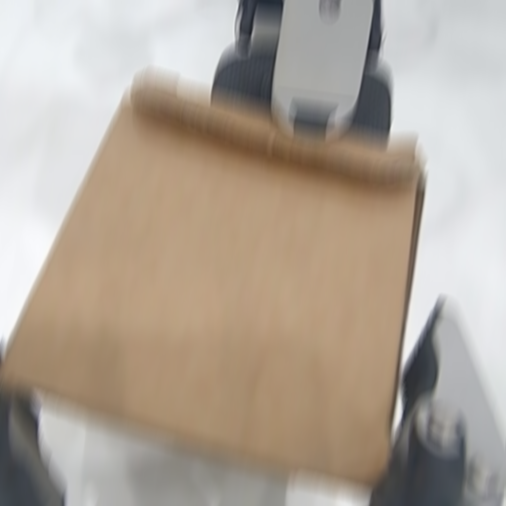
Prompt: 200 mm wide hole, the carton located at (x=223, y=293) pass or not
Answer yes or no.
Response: Yes

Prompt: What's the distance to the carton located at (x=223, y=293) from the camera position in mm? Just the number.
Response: 92

